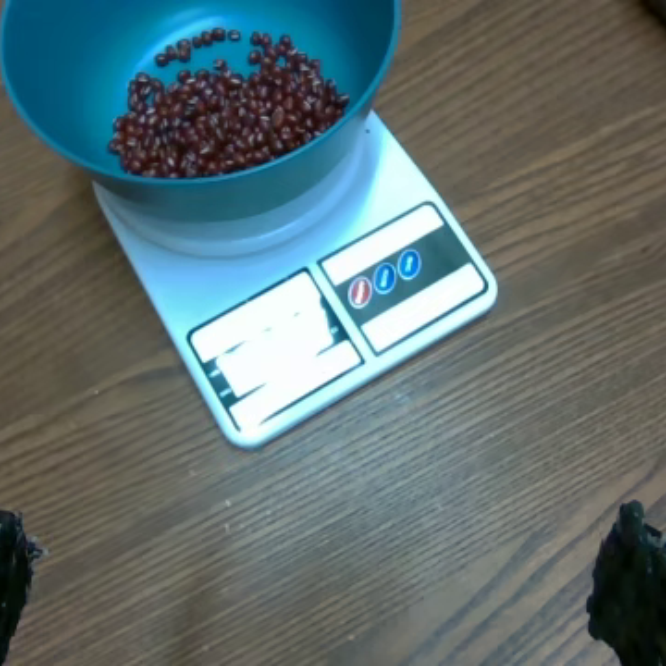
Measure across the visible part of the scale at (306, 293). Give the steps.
True size ≈ 15.1 cm
Opposite edges: (165, 323), (420, 172)
Size in pixels = √((420 - 165)² + (323 - 172)²) = 296 px
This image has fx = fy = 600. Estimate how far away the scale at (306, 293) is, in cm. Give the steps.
Depth = focal length · true size / size in pixels = 600 · 15.1 / 296 = 30.6 cm
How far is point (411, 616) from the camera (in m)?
0.26
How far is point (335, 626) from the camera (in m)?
0.26
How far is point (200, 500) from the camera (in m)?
0.28
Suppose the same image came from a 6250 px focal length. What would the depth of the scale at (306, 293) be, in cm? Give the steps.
Depth = focal length · true size / size in pixels = 6250 · 15.1 / 296 = 318.8 cm
